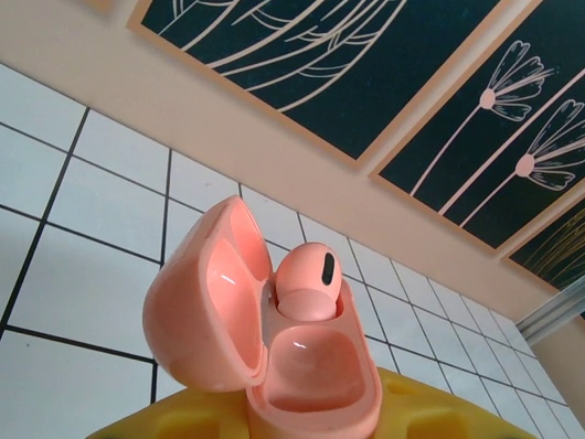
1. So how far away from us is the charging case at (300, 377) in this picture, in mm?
76 mm.
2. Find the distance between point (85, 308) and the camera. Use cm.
30.8 cm.
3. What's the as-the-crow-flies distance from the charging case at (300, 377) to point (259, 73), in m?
0.469 m.
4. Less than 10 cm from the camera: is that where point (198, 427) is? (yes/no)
Yes.
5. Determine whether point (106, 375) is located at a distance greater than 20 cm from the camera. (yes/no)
Yes.
